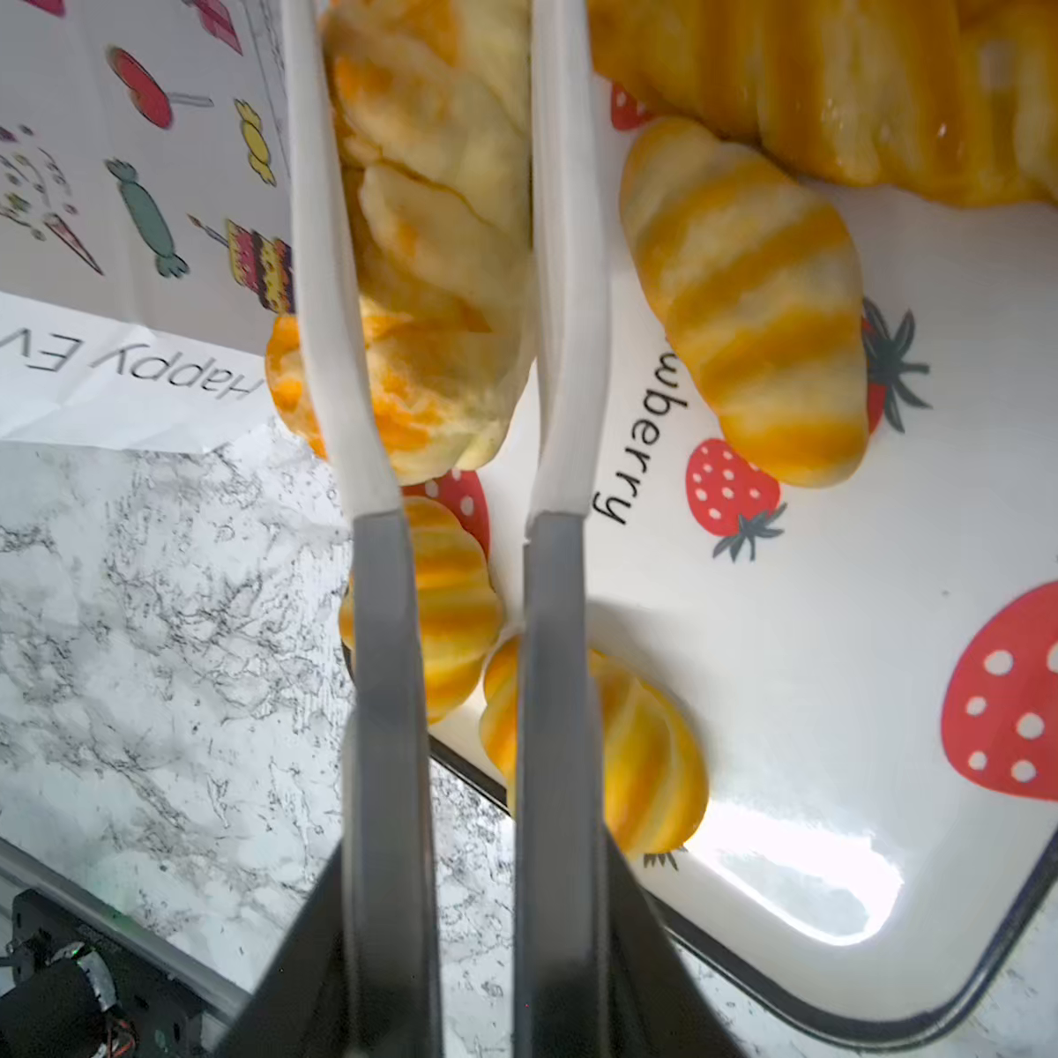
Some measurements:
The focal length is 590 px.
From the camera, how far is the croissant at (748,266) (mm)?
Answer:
Depth: 186 millimeters.
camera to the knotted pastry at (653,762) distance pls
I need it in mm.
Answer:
Somewhere near 203 millimeters.
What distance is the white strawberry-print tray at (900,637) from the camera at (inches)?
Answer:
About 7.8 inches.
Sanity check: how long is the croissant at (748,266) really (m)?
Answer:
My estimate is 0.129 meters.
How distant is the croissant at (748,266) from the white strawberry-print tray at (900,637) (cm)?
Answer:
The distance is about 12.7 centimeters.
